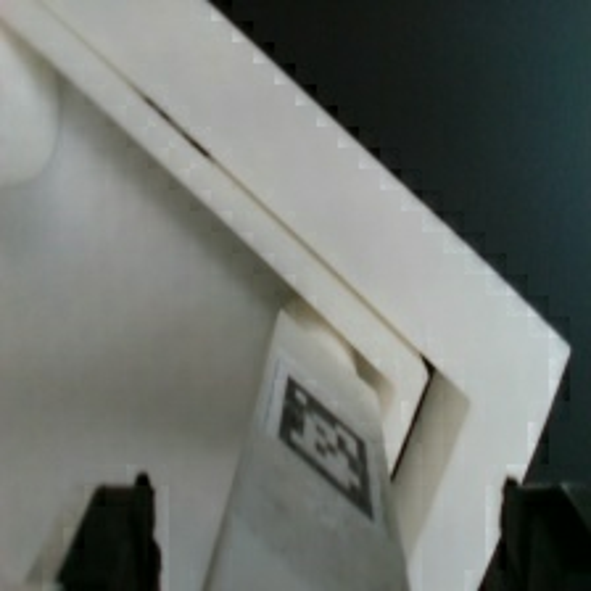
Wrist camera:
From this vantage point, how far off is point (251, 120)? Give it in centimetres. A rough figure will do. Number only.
11
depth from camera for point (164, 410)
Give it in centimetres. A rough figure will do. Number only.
15
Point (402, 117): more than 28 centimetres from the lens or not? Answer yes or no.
No.
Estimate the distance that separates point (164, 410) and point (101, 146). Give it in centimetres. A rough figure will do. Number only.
5
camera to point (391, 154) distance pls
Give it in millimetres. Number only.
133
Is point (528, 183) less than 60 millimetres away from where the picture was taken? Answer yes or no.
No.
